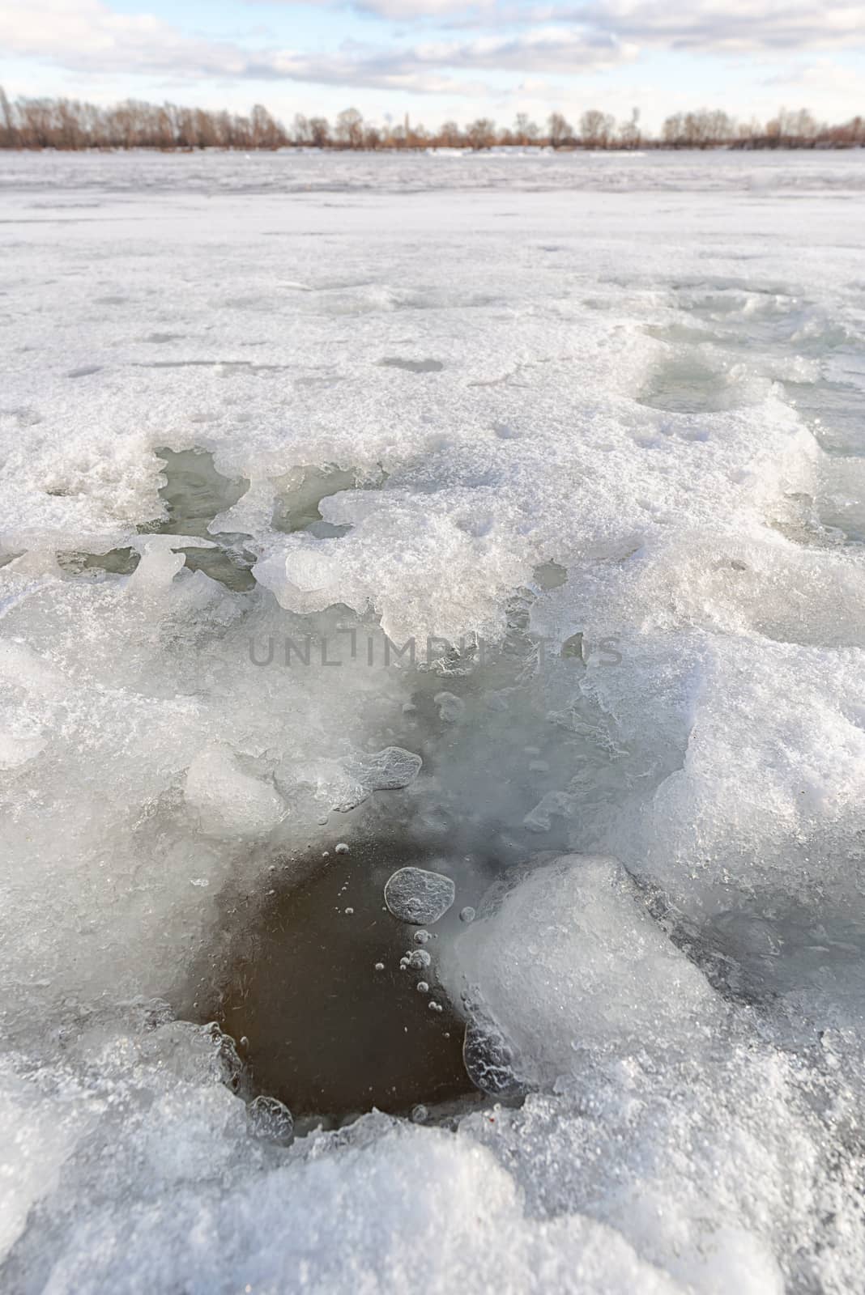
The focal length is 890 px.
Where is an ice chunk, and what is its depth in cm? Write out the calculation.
Pixel: (577, 969)
Edge pixels: (454, 940), (716, 1003)
Size in the image = √((716 − 454)² + (1003 − 940)²) = 269 px
Real size ≈ 25.3 cm
Distance from the camera = focal length × real size ÷ size in the image = 890 × 25.3 ÷ 269 = 83.7 cm
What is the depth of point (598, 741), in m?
1.101
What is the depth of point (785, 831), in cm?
95.6
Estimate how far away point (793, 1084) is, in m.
0.747
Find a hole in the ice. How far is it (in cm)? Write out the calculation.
Pixel: (338, 990)
Edge pixels: (270, 873), (406, 1111)
Size in the image = √((406 − 270)² + (1111 − 873)²) = 274 px
Real size ≈ 25.7 cm
Distance from the camera = focal length × real size ÷ size in the image = 890 × 25.7 ÷ 274 = 83.5 cm
